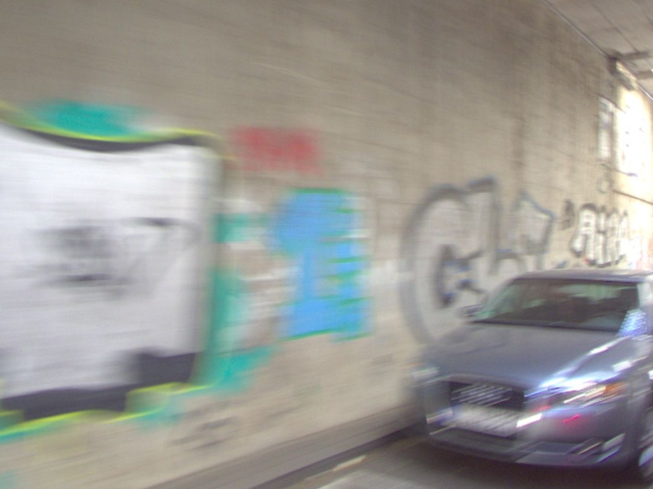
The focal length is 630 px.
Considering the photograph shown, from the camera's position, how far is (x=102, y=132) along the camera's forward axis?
11.7 ft

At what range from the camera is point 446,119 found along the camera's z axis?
6.79m

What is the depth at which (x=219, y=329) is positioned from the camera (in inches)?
168

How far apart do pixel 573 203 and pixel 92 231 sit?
27.4 ft

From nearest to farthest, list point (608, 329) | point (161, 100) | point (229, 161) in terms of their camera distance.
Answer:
point (161, 100) < point (229, 161) < point (608, 329)

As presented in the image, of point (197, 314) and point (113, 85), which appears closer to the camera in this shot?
point (113, 85)

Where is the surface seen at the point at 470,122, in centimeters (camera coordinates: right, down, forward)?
(164, -133, 724)

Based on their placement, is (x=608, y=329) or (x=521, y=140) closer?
(x=608, y=329)

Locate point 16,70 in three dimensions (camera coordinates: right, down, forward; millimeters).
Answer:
(-1589, -857, 3186)

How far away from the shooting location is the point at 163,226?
12.8 feet

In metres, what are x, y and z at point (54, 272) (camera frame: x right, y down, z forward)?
(-1.45, 0.14, 3.30)

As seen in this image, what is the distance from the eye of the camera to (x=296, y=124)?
4.90m

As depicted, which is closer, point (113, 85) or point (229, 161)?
point (113, 85)

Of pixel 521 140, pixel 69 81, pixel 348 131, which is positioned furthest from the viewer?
pixel 521 140

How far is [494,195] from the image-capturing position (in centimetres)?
774

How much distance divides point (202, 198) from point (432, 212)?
10.2 ft

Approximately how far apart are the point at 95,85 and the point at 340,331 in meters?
2.78

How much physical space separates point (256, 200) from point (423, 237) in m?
2.39

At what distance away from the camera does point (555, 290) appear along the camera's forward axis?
608 cm

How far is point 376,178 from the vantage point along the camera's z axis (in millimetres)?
5773

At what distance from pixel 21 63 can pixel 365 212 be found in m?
3.13

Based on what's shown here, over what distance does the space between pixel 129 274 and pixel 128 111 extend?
36.6 inches

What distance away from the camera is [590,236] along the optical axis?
10.8 metres
